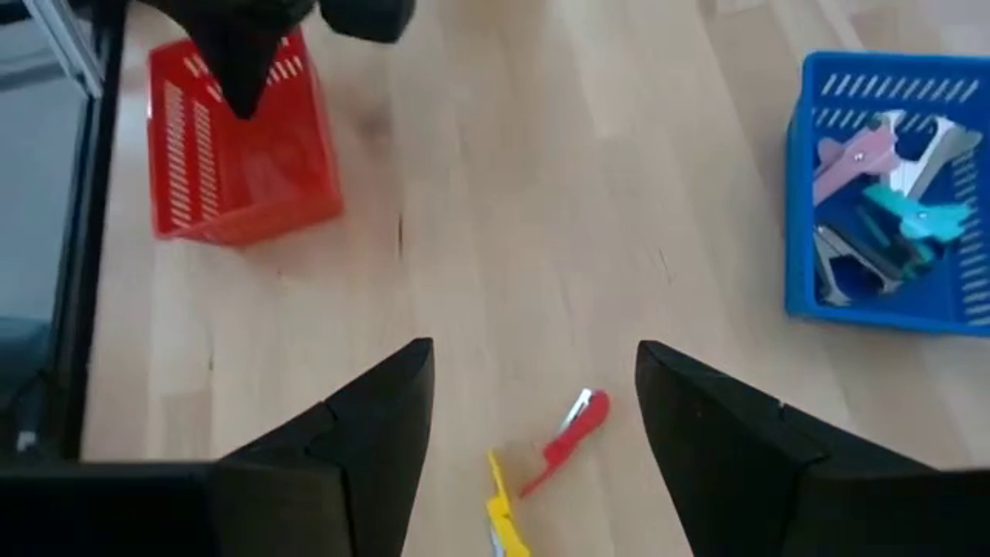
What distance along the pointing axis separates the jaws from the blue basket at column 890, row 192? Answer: 0.19 m ahead.
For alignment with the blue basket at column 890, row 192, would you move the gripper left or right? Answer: Right.
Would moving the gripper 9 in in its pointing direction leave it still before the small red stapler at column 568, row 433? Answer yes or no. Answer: no
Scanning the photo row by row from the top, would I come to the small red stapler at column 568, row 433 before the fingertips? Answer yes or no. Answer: No.
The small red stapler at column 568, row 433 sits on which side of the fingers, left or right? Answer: Right, that's it.
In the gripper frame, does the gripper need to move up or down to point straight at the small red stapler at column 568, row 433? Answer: You'd move down.
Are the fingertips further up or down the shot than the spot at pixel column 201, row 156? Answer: The fingertips are further down in the shot.
